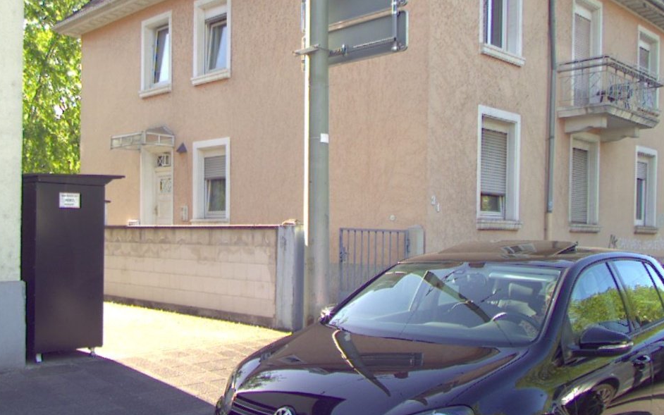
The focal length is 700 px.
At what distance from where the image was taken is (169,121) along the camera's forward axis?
17.4 m

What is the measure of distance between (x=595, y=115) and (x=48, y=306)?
525 inches

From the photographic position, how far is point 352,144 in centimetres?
1375

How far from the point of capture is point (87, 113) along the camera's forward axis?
1982 cm

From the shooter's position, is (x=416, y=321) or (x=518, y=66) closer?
(x=416, y=321)

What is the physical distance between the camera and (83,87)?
2003cm

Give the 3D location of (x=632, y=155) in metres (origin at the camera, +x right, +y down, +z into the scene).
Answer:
(7.59, -1.27, 20.07)

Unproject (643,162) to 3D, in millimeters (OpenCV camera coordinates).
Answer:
(8085, -1118, 20690)

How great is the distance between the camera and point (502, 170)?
15.1 meters

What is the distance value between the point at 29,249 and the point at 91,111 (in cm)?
1344

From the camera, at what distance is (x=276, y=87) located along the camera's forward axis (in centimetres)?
1498

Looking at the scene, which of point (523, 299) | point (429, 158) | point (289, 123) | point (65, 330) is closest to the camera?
point (523, 299)

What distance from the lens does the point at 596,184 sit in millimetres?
18608

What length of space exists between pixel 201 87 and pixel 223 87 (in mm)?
776

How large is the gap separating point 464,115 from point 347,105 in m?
2.13

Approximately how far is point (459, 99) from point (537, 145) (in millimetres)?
3106

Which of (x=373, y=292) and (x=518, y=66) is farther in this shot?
(x=518, y=66)

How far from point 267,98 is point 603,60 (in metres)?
7.13

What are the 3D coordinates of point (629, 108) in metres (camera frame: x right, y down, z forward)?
(6.30, -2.05, 16.84)

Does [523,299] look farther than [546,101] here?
No

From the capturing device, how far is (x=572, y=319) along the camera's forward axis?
4.11 meters

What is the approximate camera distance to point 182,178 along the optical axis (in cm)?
1694

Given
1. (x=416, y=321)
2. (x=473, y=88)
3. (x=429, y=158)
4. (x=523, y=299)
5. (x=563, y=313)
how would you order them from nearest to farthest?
(x=563, y=313), (x=416, y=321), (x=523, y=299), (x=429, y=158), (x=473, y=88)
